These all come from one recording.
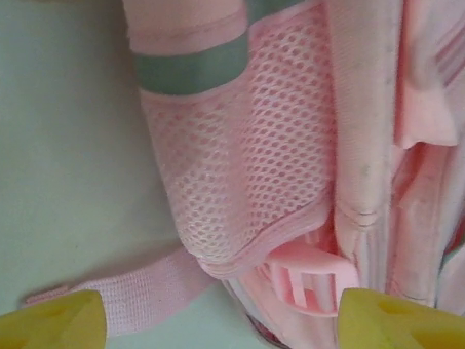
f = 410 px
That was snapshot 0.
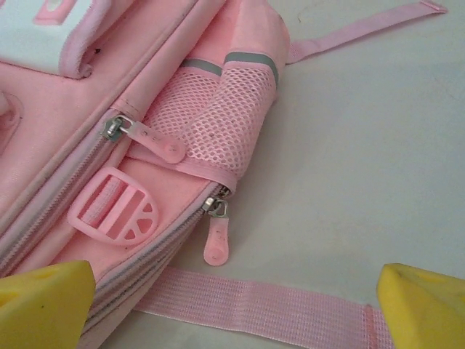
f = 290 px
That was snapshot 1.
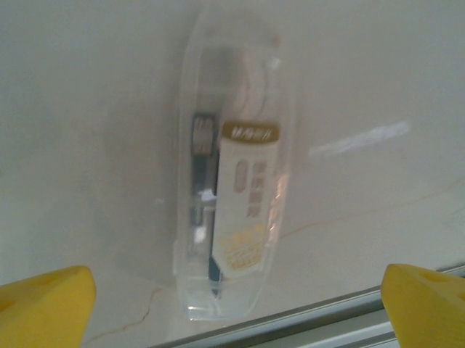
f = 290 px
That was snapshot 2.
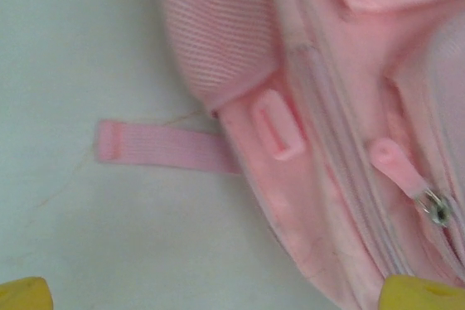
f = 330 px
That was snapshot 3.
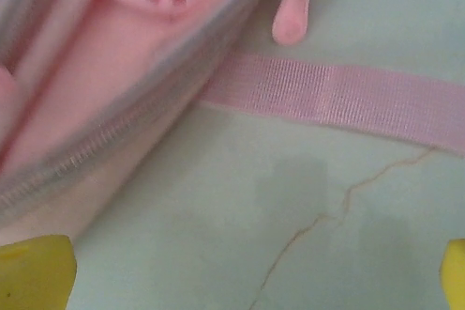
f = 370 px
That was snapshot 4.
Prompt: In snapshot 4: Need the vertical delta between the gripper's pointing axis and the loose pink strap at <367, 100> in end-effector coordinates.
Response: 0.015 m up

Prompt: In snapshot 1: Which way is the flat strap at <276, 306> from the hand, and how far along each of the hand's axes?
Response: 0.021 m to the right; 0.051 m down; 0.029 m forward

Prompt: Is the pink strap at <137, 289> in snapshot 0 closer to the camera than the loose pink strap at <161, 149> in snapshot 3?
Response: yes

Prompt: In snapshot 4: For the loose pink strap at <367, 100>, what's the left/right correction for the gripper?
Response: 0.043 m to the right

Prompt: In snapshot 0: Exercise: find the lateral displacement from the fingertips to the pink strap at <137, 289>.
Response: 0.033 m to the left

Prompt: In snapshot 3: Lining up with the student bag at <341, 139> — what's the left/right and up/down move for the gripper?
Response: 0.061 m to the right; 0.019 m up

